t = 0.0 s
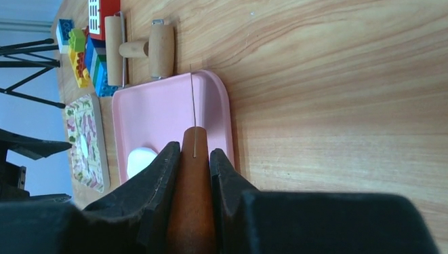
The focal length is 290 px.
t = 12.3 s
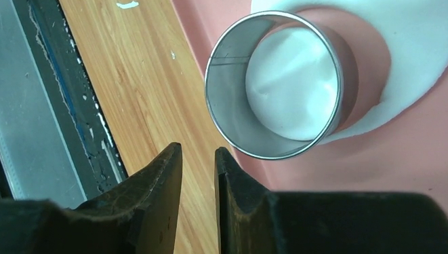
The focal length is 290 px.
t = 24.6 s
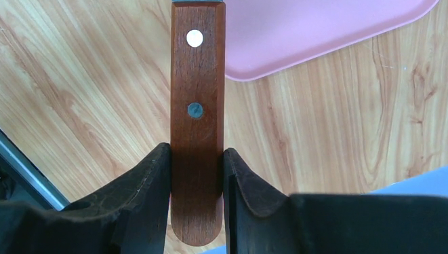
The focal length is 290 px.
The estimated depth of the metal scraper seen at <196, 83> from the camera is 12.2 cm.
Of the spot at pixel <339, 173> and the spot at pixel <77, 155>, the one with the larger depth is the spot at pixel <339, 173>.
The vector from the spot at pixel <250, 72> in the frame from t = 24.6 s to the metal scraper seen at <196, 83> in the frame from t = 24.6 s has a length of 17.0 cm.
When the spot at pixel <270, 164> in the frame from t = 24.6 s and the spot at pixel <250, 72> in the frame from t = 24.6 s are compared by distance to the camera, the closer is the spot at pixel <250, 72> in the frame from t = 24.6 s.
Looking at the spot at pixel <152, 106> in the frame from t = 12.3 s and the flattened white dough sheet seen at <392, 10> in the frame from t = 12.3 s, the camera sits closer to the flattened white dough sheet seen at <392, 10> in the frame from t = 12.3 s.
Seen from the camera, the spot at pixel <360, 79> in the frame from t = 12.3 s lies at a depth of 14.2 cm.
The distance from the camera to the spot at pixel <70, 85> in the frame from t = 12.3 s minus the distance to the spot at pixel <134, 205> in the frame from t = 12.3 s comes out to 27.9 cm.
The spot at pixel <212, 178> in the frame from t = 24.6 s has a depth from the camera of 13.6 cm.
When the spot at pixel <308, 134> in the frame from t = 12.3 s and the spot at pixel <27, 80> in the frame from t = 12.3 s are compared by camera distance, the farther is the spot at pixel <27, 80> in the frame from t = 12.3 s.
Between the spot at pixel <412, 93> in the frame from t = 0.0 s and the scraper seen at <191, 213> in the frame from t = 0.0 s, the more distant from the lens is the spot at pixel <412, 93> in the frame from t = 0.0 s.
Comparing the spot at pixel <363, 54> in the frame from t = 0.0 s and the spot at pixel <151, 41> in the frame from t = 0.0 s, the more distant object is the spot at pixel <151, 41> in the frame from t = 0.0 s.
